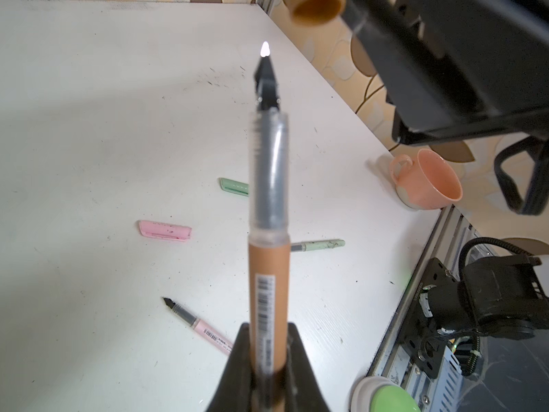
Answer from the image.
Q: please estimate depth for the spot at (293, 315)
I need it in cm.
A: 29.9 centimetres
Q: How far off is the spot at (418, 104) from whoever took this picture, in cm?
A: 8.4 centimetres
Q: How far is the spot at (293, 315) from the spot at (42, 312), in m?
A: 0.256 metres
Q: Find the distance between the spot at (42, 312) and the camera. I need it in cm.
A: 20.3 centimetres
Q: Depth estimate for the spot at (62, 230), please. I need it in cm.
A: 23.4 centimetres
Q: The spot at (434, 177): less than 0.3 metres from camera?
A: no
